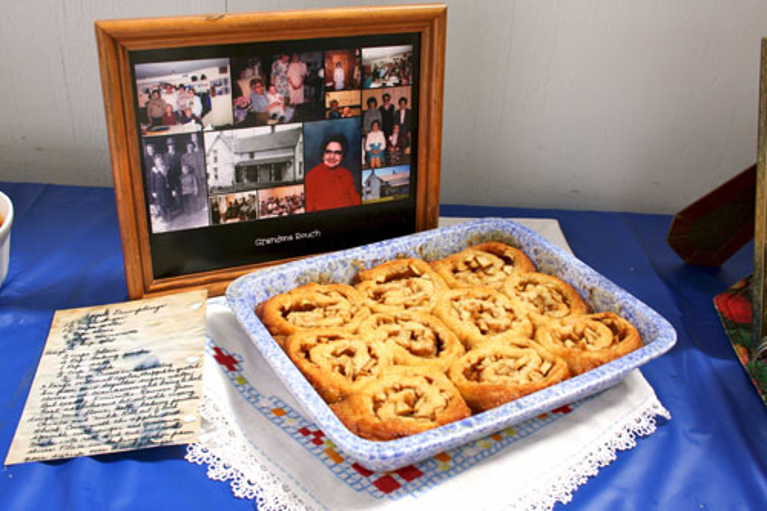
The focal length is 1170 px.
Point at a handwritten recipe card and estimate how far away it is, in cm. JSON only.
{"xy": [115, 379], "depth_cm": 94.8}
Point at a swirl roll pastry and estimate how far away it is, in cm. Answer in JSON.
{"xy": [402, 404], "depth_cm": 89.3}
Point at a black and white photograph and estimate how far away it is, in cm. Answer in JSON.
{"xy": [253, 158], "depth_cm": 104.5}
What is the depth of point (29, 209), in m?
1.244
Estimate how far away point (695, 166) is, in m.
1.287
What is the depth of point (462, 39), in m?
1.224
